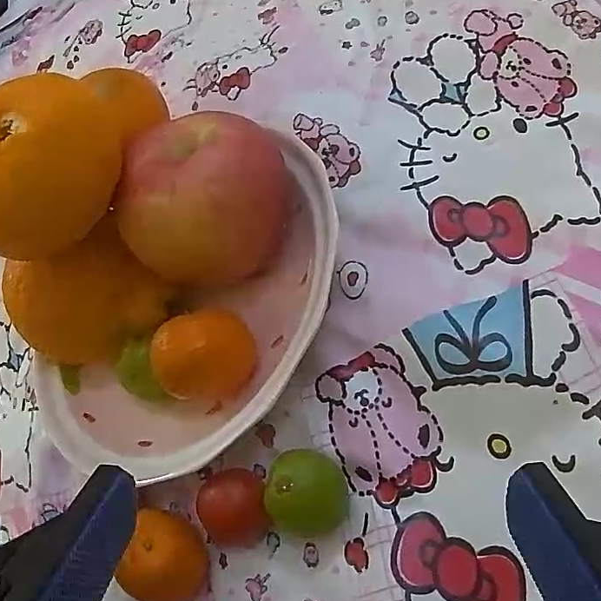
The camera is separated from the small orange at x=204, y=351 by 21.7cm.
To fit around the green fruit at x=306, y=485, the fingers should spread 3.1cm.
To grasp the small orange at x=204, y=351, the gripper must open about 4.6cm.
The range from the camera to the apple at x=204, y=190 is 20.6cm.
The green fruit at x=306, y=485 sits 19.0cm from the camera.
